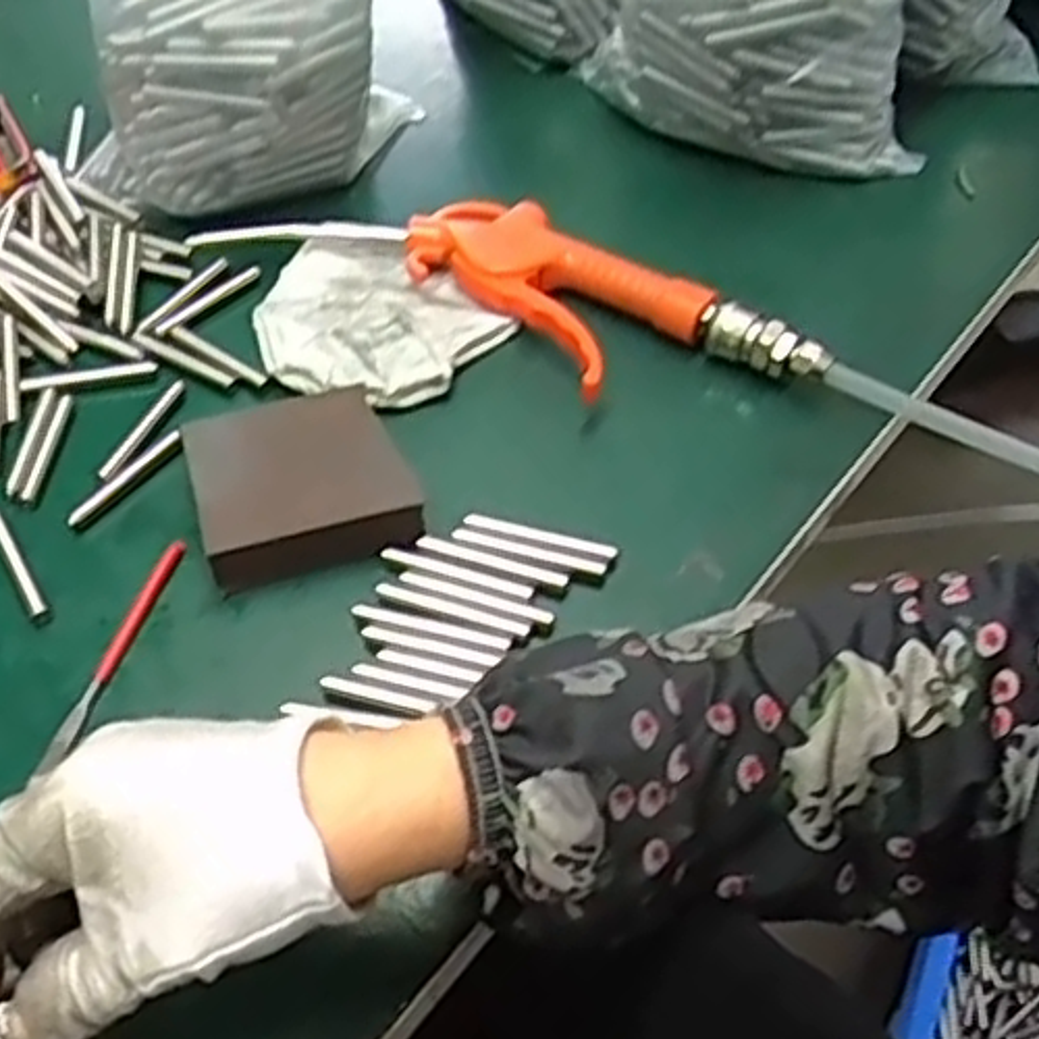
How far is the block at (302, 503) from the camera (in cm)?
45.1
